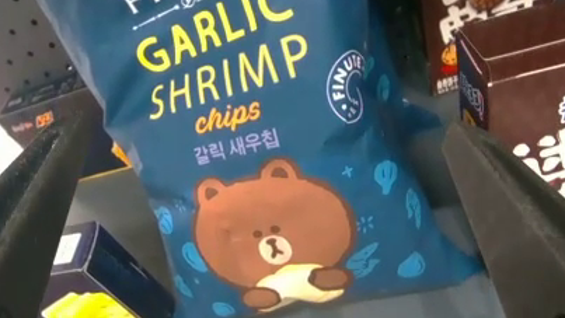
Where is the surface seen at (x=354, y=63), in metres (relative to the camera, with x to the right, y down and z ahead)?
(0.032, -0.043, 0.217)

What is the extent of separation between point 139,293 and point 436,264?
0.183 meters

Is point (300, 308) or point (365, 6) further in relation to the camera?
point (300, 308)

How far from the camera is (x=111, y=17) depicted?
0.723 ft

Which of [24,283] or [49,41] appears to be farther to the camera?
[49,41]

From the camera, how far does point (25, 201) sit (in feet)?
0.273

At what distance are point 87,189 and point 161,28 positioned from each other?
0.293 m

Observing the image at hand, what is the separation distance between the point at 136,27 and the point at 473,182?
17.5 centimetres

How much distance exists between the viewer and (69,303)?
0.275m

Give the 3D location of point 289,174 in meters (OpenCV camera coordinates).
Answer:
(0.003, 0.007, 0.222)

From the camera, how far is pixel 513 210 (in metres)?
0.099

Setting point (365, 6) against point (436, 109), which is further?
point (436, 109)

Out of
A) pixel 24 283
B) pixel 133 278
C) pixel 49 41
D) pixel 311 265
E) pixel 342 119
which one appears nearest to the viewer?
pixel 24 283

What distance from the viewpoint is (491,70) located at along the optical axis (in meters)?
0.194

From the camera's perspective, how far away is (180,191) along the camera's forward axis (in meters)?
0.236

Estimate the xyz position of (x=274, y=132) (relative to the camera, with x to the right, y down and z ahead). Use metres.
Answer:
(-0.005, -0.012, 0.216)

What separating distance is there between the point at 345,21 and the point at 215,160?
8.7cm

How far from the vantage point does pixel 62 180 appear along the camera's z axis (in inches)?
3.89

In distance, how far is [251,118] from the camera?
0.216m

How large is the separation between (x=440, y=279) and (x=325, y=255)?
0.244 ft

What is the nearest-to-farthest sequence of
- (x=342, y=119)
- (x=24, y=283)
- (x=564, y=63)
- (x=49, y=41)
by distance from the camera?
(x=24, y=283)
(x=564, y=63)
(x=342, y=119)
(x=49, y=41)

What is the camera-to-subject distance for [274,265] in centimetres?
24.9

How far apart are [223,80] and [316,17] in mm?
50
